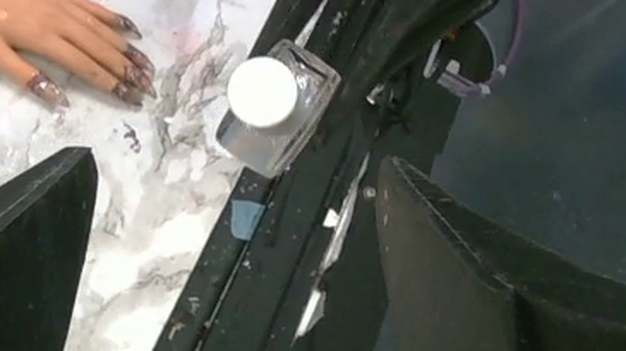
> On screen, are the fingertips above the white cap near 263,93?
no
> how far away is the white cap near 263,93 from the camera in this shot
14.5cm
